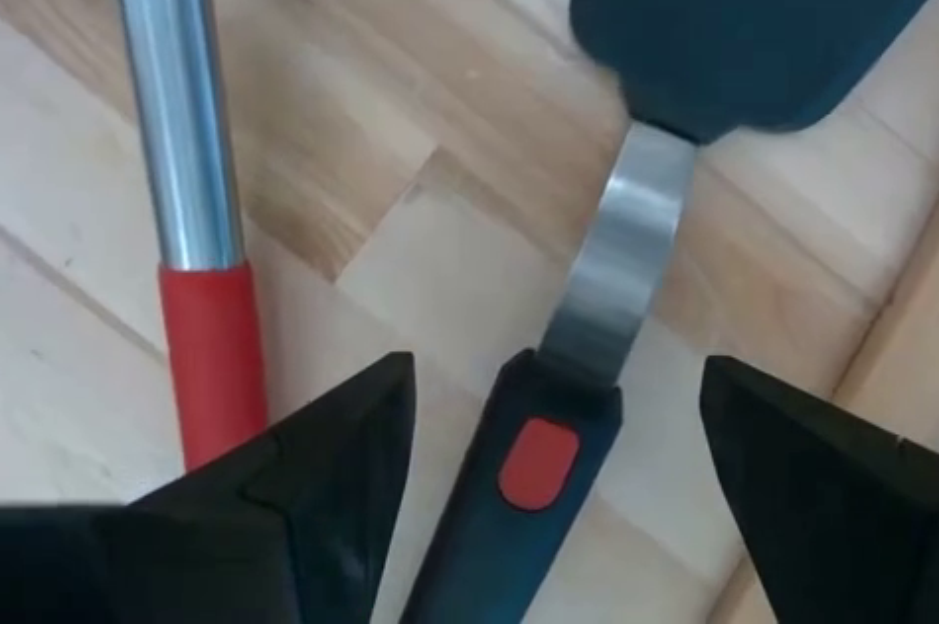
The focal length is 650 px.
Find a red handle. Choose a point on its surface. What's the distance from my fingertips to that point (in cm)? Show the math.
Where the fingertips would meet: pixel (563, 382), depth ≈ 10.9 cm
Red handle: pixel (208, 297), depth ≈ 13.9 cm
Forward = object depth − fingertip depth = 13.9 − 10.9 = 3.0 cm
Right of the fingertips ≈ -7.4 cm
Down from the fingertips ≈ -1.3 cm
Distance = √(forward² + right² + down²) = √(3.0² + (-7.4)² + (-1.3)²) = 8.1 cm
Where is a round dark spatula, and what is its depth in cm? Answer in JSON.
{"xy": [744, 8], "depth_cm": 13.1}
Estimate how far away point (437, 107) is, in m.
0.150
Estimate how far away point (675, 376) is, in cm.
15.6
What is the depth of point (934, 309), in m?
0.145
